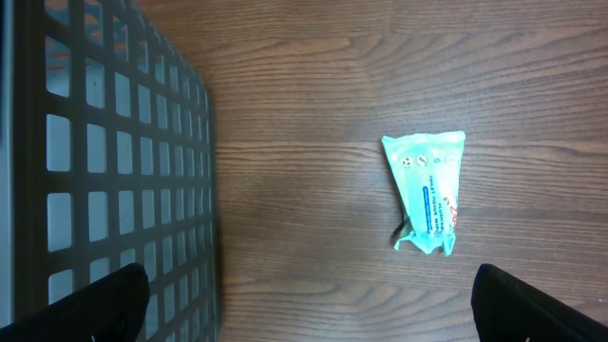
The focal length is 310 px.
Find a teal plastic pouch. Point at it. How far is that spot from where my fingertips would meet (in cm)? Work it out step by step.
Where the fingertips would meet: at (302, 281), depth ~ 9.5 cm
Teal plastic pouch: at (423, 155), depth ~ 32.4 cm
Ahead = object depth - fingertip depth = 32.4 - 9.5 = 22.9 cm
Right of the fingertips ~ 12.5 cm
Down from the fingertips ~ -5.2 cm
Total distance = sqrt(ahead**2 + right**2 + down**2) = sqrt(22.9**2 + 12.5**2 + (-5.2)**2) = 26.6 cm
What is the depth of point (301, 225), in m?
0.361
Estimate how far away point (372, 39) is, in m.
0.354
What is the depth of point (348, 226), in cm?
35.3
